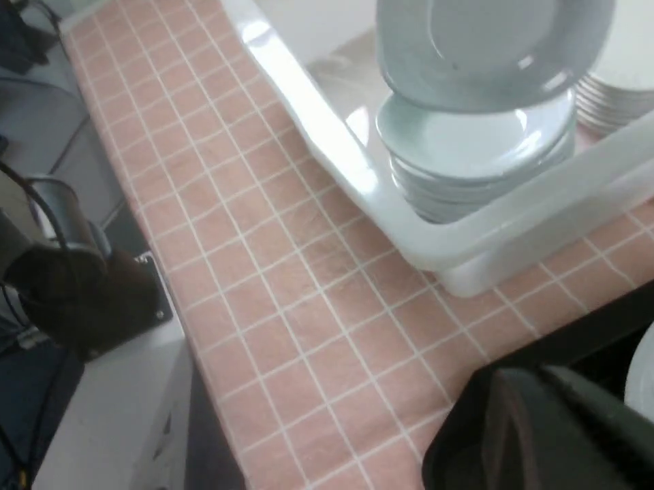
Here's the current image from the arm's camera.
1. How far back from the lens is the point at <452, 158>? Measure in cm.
about 40 cm
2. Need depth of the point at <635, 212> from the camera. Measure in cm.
about 48 cm
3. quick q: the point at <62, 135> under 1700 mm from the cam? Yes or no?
yes
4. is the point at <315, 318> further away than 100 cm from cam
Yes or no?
no
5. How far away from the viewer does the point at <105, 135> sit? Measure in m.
about 0.69 m
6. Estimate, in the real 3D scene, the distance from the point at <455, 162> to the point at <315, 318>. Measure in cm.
about 18 cm
